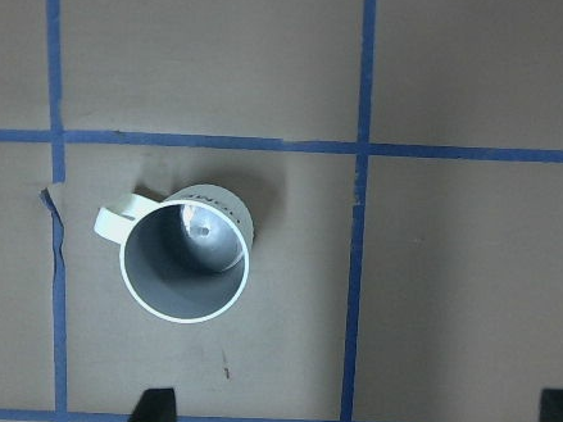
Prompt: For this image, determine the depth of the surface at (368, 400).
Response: Depth: 51.2 cm.

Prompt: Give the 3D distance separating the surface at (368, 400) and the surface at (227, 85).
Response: The distance is about 29.0 cm.

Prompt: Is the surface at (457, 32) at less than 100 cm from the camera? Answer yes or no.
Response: Yes

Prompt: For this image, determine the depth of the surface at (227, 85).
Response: That's 46.4 cm.

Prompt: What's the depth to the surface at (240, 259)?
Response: It's roughly 48.7 cm from the lens.

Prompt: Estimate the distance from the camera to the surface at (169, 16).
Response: The camera is 45.5 cm from the surface at (169, 16).

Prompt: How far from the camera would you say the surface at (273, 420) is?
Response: Depth: 51.7 cm.

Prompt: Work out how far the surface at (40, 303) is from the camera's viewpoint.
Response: The surface at (40, 303) sits about 50.1 cm away.

